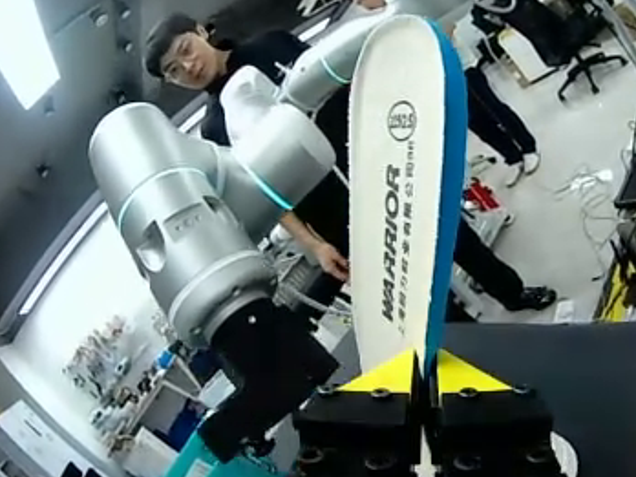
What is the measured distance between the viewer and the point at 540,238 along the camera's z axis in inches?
66.11

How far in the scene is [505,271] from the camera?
4.584 ft

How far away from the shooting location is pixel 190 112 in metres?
4.20

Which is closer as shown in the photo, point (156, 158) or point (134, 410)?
point (156, 158)

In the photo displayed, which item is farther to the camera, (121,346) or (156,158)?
(121,346)

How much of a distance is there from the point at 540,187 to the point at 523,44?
6.987 feet

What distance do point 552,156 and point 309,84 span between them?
2114 millimetres

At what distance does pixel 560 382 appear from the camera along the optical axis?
0.30 metres

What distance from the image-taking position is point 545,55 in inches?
92.01

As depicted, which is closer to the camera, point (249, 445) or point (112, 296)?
point (249, 445)

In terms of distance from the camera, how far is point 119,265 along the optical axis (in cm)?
401.7

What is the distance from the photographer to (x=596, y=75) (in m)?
2.31

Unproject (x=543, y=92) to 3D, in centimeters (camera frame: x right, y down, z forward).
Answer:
(206.1, -139.8, 299.3)

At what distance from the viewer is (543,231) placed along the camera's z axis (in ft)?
5.57

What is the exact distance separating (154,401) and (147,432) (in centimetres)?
53.4

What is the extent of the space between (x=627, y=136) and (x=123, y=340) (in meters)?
4.95

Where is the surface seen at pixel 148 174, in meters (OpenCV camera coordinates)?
(-0.144, -0.049, 0.299)
